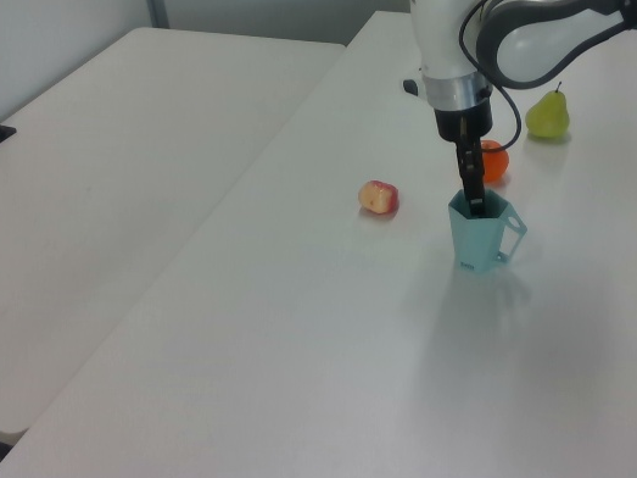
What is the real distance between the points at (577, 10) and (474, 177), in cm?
27.1
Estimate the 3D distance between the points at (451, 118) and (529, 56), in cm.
18.5
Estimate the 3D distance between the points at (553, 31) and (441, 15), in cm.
14.5
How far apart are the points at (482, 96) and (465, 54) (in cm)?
6.6
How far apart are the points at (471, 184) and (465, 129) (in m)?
0.074
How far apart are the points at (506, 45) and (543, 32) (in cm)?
4.1
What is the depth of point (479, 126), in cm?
98.0
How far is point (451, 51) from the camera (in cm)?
91.1
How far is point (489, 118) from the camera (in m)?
0.987
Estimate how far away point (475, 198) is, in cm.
101.3
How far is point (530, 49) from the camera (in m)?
0.802
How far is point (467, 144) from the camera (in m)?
0.992
